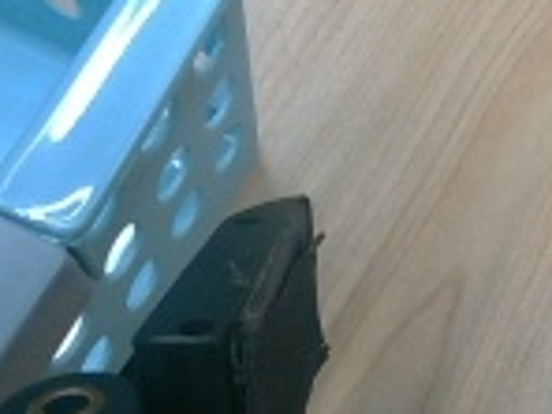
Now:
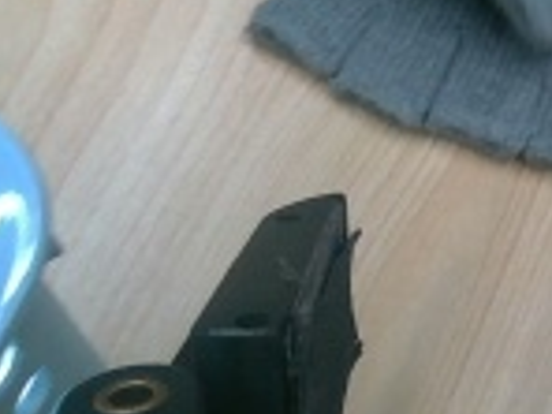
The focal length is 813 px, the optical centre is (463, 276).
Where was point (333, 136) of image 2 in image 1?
out of view
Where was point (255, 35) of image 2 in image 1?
out of view
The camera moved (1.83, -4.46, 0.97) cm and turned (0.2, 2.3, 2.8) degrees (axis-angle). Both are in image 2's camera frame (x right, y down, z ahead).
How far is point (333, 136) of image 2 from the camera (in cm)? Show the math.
In image 1: out of view, so can't triangulate
Depth by eye ≈ 19.2 cm
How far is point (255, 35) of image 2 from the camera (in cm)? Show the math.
In image 1: out of view, so can't triangulate
Depth by eye ≈ 20.0 cm
